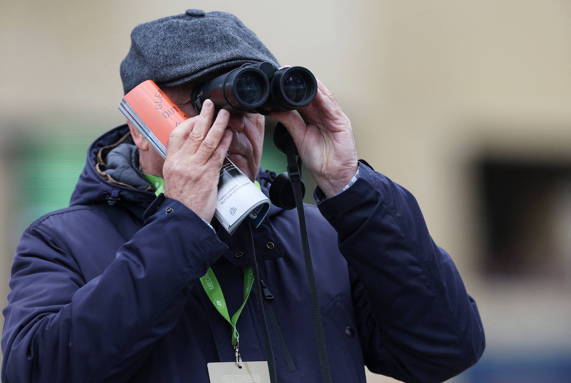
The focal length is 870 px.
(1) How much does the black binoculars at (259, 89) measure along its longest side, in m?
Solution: About 0.185 m.
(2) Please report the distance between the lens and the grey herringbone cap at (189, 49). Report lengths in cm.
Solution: About 138.5 cm.
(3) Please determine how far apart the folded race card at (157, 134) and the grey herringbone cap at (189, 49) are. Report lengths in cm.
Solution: About 15.7 cm.
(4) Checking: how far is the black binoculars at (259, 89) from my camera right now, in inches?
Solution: About 50.6 in.
